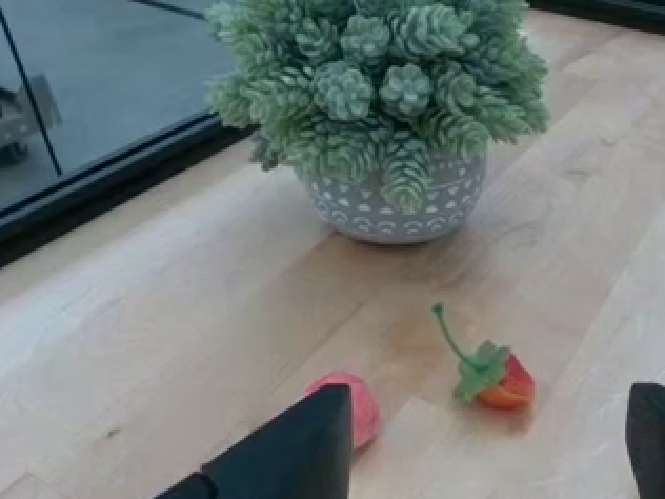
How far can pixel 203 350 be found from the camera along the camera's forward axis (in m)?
0.293

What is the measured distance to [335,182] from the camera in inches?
12.00

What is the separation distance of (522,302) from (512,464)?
0.095 meters

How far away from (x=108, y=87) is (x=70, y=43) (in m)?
0.534

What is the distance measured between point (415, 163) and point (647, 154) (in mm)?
221

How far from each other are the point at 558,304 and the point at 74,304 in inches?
8.63

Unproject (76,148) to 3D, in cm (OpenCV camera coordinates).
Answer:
(-74.3, -29.3, 217.5)

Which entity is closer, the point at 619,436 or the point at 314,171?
the point at 619,436

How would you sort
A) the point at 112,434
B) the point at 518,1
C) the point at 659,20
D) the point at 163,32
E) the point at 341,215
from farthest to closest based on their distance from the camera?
1. the point at 163,32
2. the point at 659,20
3. the point at 341,215
4. the point at 518,1
5. the point at 112,434

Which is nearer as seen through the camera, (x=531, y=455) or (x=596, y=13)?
(x=531, y=455)

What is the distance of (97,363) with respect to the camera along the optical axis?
291 mm

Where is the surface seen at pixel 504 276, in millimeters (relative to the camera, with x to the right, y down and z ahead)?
(84, 13, 324)

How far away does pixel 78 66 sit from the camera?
107.43 inches

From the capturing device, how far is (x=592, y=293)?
30.9 centimetres

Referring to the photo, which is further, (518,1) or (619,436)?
(518,1)

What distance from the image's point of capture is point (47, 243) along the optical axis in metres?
0.365

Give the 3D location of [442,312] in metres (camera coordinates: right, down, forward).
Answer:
(0.051, 0.029, 0.304)

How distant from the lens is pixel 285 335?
29.7 centimetres

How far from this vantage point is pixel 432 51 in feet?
0.889

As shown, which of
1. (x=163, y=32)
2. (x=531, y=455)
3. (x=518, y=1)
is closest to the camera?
(x=531, y=455)

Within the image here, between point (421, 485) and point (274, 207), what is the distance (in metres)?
0.199

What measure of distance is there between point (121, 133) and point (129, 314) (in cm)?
204.1

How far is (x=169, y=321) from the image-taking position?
1.016 ft
